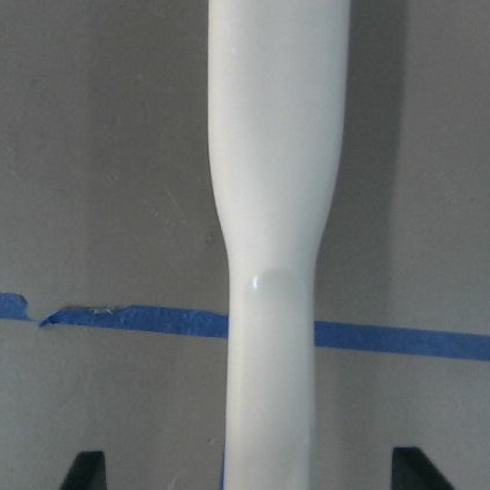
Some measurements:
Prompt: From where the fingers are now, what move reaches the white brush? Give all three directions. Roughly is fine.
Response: 1 cm right, 12 cm up and 0 cm back in the gripper frame.

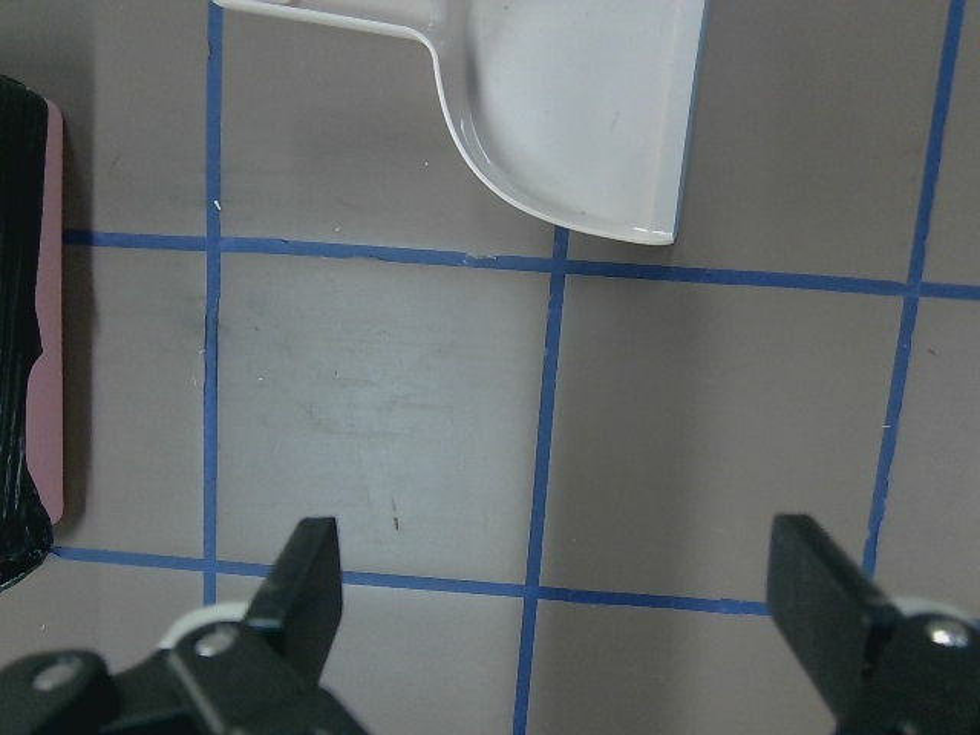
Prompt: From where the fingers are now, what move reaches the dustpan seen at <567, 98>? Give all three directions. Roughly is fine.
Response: 2 cm right, 14 cm up and 35 cm forward in the gripper frame.

